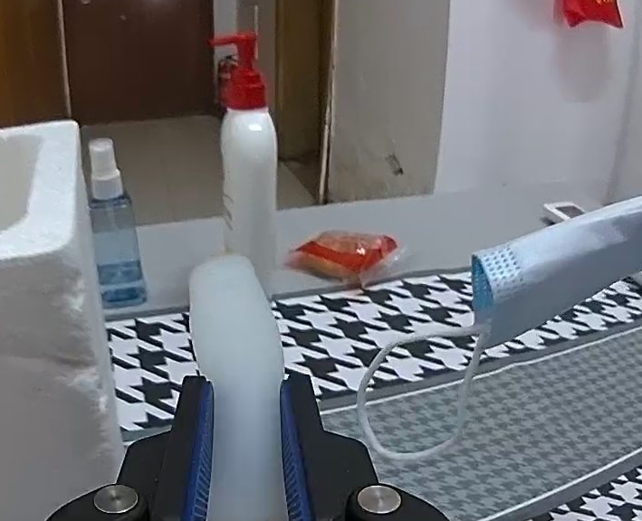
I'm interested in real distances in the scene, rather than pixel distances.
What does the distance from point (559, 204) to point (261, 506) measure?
578 millimetres

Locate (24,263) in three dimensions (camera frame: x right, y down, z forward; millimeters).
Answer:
(-90, 1, 153)

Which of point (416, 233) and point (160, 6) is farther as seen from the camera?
point (160, 6)

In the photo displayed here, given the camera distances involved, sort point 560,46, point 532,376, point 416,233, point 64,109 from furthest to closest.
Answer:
point 64,109
point 560,46
point 416,233
point 532,376

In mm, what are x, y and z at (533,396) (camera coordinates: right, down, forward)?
(143, 89, 344)

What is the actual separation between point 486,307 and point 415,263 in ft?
1.067

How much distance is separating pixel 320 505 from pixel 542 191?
2.232ft

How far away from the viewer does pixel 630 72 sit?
1.594 m

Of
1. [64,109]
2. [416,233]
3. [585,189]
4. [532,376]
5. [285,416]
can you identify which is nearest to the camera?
[285,416]

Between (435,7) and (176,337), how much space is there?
4.294 feet

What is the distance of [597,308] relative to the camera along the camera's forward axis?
441 millimetres

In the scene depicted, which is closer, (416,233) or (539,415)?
(539,415)

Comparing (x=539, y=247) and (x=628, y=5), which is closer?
(x=539, y=247)

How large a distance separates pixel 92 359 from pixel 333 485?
0.438ft

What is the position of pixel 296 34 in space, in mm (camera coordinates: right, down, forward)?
(-103, -1155, 2694)

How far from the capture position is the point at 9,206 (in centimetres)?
28.4

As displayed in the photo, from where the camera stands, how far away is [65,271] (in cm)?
16.3

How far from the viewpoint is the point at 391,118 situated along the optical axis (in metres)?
1.736

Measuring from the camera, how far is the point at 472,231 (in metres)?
0.563

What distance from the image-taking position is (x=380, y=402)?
33.6 centimetres

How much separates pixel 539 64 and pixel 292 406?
1.616m

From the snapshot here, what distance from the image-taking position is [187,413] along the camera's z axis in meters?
0.103

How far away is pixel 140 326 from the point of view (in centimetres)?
39.0
